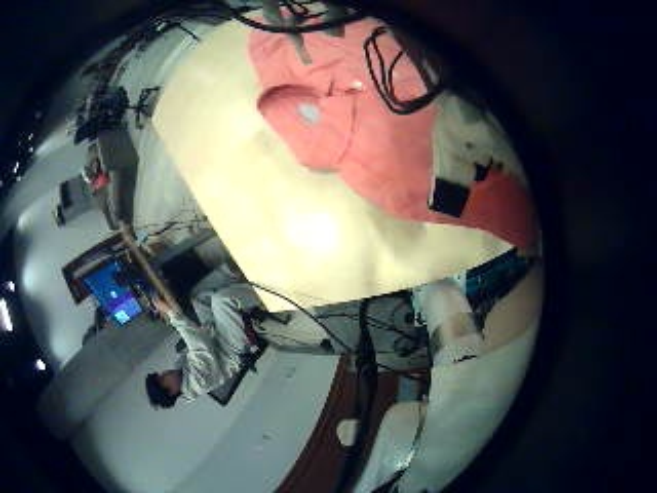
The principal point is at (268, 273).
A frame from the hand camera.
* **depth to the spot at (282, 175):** 23.9 centimetres
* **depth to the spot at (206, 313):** 114.8 centimetres
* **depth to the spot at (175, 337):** 191.7 centimetres
